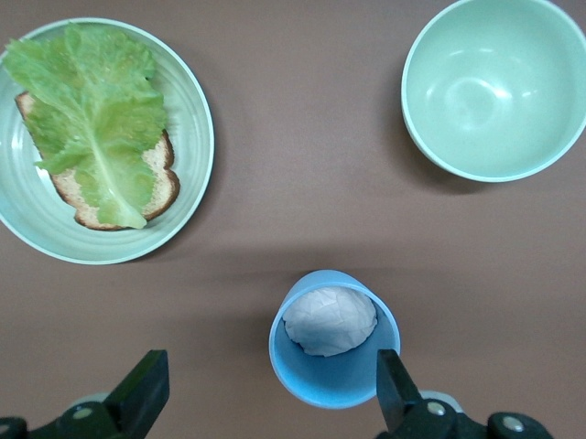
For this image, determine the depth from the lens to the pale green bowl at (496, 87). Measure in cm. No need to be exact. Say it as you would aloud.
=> twenty-nine centimetres
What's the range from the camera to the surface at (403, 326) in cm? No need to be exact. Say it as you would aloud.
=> thirty-two centimetres
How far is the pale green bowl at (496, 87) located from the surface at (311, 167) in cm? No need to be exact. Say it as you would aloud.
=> seventeen centimetres
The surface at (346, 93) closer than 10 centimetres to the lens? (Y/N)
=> N
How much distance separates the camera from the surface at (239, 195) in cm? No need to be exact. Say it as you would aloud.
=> thirty-one centimetres
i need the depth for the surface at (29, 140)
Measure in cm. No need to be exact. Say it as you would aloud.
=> thirty centimetres
